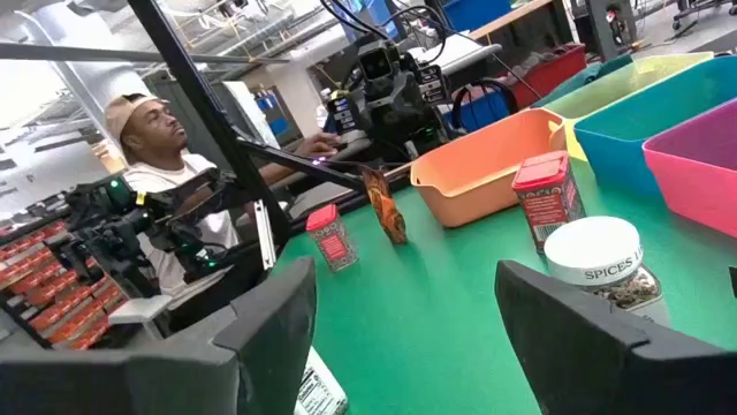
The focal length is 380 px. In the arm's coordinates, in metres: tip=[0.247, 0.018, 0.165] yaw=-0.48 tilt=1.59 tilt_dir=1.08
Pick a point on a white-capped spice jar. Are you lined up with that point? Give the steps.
White-capped spice jar: at (592, 247)
Spot straight below the gripper: below the picture
Error right in the picture ≈ 0.079 m
Error up in the picture ≈ 0.074 m
Picture right, in the arm's axes = (cos(yaw), sin(yaw)) = (cos(-0.48), sin(-0.48)) = (0.887, -0.462)
Picture up, in the arm's axes = (-sin(yaw), cos(yaw)) = (0.462, 0.887)
Move = error right * picture right + error up * picture up = 0.079 * (0.887, -0.462) + 0.074 * (0.462, 0.887) = (0.104, 0.029) m
Target = tip + move = (0.247, 0.018) + (0.104, 0.029) = (0.351, 0.047) m
Distance to move = sqrt(0.104^2 + 0.029^2) = 0.108 m
Lined up (within 0.02 m)? 0.108 >= 0.02, so no
